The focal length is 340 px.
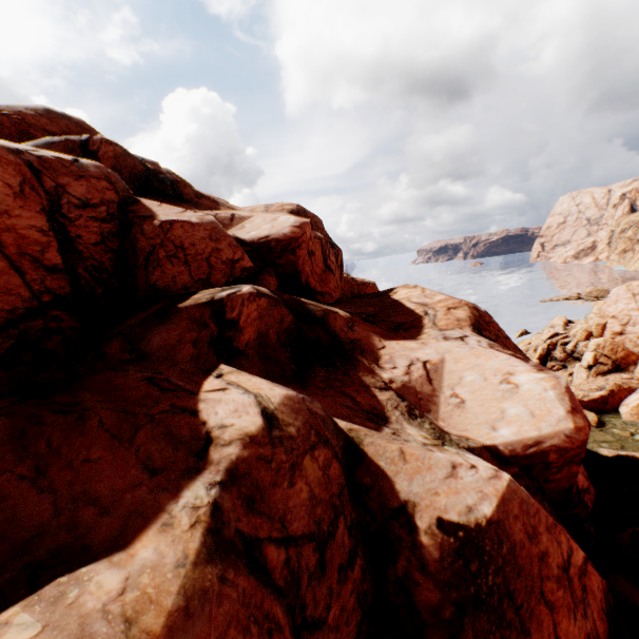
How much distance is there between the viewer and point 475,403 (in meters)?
12.9

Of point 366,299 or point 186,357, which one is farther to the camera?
point 366,299

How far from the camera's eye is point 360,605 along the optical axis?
277 inches

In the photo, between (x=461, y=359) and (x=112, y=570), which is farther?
(x=461, y=359)

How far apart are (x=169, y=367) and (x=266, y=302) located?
4.22m

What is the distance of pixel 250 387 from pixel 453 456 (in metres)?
5.98

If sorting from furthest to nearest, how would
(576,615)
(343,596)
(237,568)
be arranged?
1. (576,615)
2. (343,596)
3. (237,568)

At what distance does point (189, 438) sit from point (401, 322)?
553 inches

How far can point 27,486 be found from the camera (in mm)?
5661

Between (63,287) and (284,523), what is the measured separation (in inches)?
492

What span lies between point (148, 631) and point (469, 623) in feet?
22.0

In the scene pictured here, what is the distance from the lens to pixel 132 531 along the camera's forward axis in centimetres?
508

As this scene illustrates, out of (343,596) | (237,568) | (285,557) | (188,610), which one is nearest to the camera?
(188,610)

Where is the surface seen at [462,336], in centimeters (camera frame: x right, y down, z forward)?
(714, 86, 1674)

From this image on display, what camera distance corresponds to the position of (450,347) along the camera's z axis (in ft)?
52.2

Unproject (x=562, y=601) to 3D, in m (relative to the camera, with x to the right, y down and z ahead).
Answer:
(5.81, 6.73, 8.01)

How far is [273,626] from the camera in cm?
532

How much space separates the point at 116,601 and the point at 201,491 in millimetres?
1981

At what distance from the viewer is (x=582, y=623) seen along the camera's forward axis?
346 inches

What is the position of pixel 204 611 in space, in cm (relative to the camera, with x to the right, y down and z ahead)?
(-146, 369, 431)

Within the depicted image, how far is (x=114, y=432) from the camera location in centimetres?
691

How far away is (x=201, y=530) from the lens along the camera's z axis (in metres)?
5.24

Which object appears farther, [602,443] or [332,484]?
[602,443]
